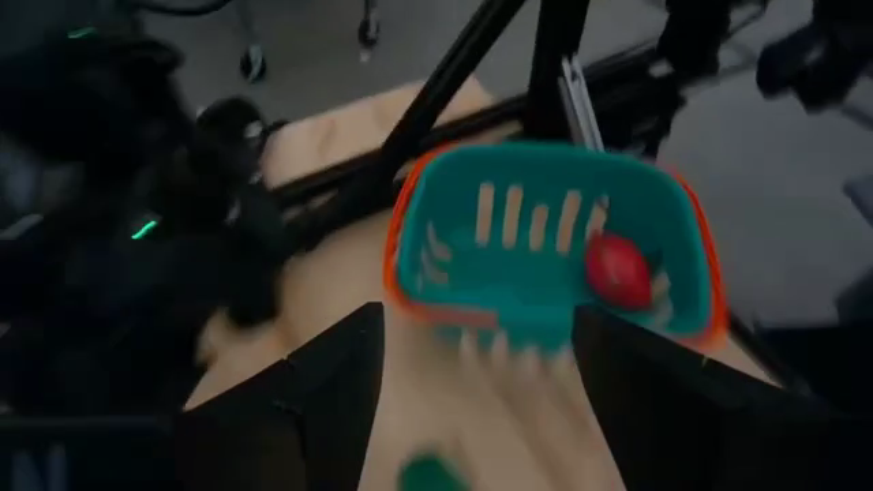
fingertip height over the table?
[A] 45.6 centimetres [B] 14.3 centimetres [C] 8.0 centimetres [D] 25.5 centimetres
D
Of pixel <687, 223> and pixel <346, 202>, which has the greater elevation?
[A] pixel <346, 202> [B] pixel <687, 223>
B
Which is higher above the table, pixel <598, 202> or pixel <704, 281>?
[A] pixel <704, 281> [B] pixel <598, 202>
A
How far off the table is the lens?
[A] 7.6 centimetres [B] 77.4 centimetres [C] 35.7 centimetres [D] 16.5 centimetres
C
